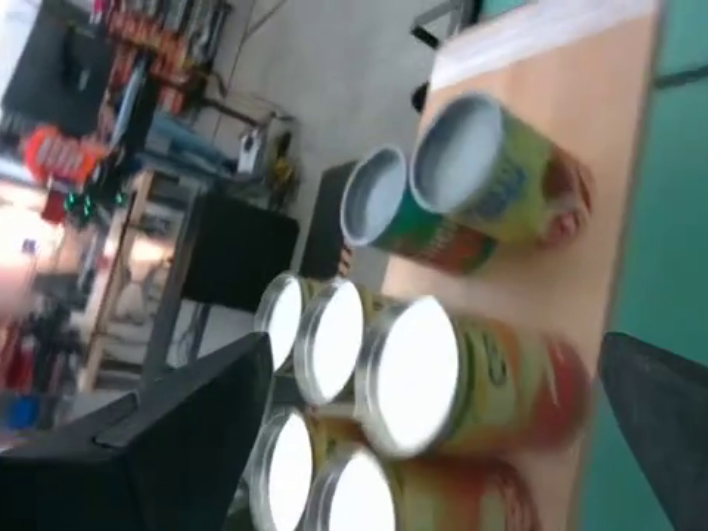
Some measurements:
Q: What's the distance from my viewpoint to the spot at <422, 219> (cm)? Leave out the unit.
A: 27
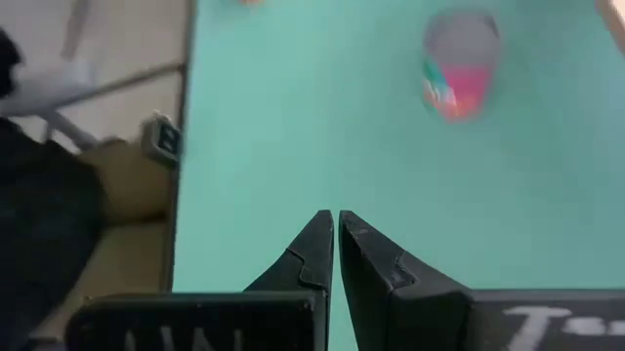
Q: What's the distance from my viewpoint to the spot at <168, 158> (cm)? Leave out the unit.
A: 40
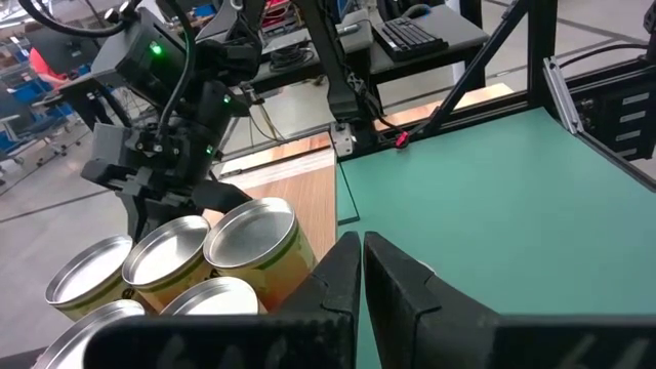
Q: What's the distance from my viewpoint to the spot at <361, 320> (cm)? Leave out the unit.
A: 42
